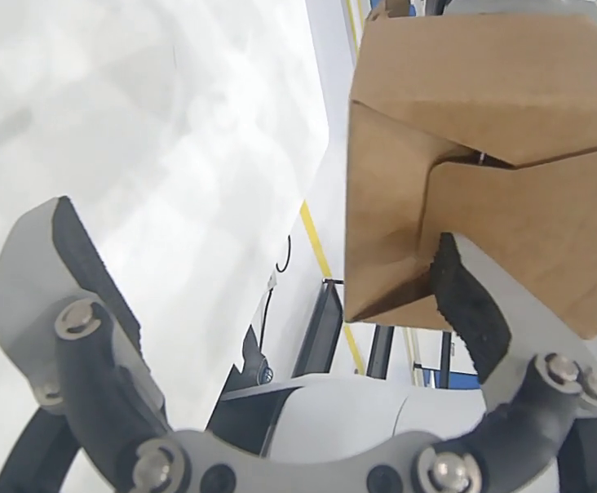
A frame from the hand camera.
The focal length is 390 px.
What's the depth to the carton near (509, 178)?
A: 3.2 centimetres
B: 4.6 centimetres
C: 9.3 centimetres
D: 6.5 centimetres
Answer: C: 9.3 centimetres
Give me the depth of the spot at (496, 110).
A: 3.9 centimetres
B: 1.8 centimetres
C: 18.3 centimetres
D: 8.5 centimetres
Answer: D: 8.5 centimetres
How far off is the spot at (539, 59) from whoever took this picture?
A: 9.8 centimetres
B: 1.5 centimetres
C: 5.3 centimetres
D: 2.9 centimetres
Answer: A: 9.8 centimetres
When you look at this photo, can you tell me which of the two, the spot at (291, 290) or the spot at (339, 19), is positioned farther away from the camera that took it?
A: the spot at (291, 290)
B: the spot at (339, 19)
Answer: B: the spot at (339, 19)
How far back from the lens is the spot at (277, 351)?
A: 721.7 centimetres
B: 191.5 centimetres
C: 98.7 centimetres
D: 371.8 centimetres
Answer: B: 191.5 centimetres
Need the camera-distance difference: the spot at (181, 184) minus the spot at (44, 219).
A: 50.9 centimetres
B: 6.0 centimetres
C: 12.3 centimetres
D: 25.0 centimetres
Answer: D: 25.0 centimetres
